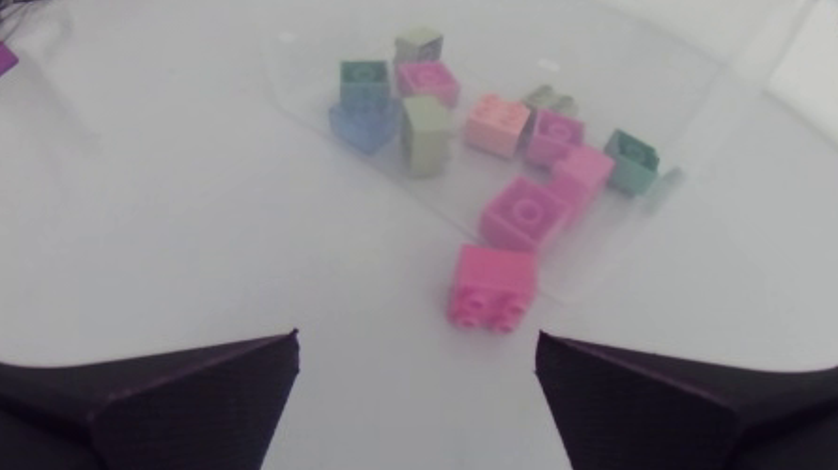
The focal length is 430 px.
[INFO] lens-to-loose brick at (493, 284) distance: 6 inches
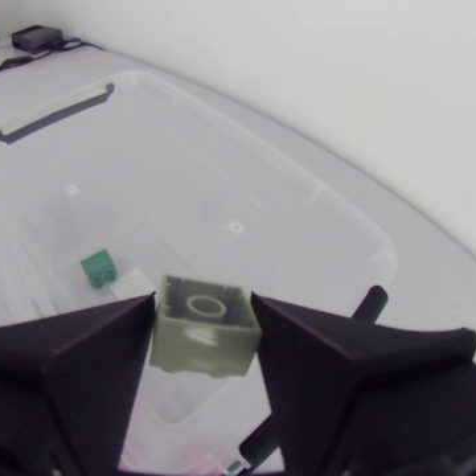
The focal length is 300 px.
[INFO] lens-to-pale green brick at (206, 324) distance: 4 inches
